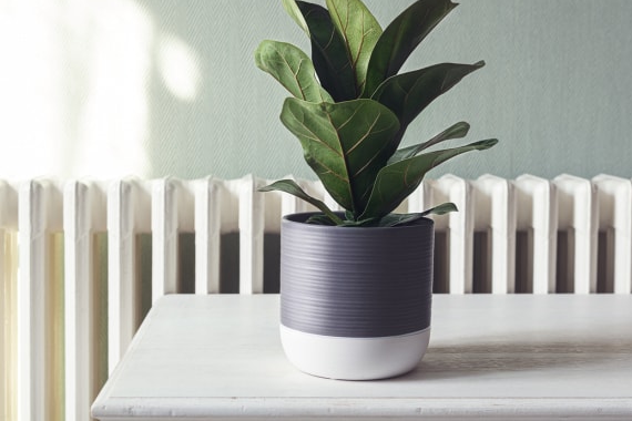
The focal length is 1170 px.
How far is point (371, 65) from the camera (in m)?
1.162
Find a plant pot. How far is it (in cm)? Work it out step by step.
Position in the image: (354, 297)
Edge pixels: (336, 228), (376, 377)
Size in pixels = sqrt((376 - 336)^2 + (377 - 228)^2) = 154 px
Actual size: about 15.1 cm
Distance from the camera = focal length * actual size / size in pixels = 1170 * 15.1 / 154 = 114.7 cm
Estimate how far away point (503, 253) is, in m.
1.733
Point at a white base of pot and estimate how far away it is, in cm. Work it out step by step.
Position in the image: (354, 353)
Edge pixels: (285, 352), (422, 355)
Size in pixels = sqrt((422 - 285)^2 + (355 - 352)^2) = 137 px
Actual size: about 13.5 cm
Distance from the camera = focal length * actual size / size in pixels = 1170 * 13.5 / 137 = 115.3 cm
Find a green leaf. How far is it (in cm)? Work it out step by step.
Position in the image: (409, 177)
Edge pixels: (358, 217), (497, 140)
Size in pixels = sqrt((497 - 358)^2 + (217 - 140)^2) = 159 px
Actual size: about 15.6 cm
Distance from the camera = focal length * actual size / size in pixels = 1170 * 15.6 / 159 = 114.8 cm
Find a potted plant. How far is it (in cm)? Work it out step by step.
Position in the image: (368, 182)
Edge pixels: (355, 378), (362, 2)
Size in pixels = sqrt((362 - 355)^2 + (378 - 2)^2) = 376 px
Actual size: about 37.0 cm
Distance from the camera = focal length * actual size / size in pixels = 1170 * 37.0 / 376 = 115.1 cm
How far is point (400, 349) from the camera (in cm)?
115.2
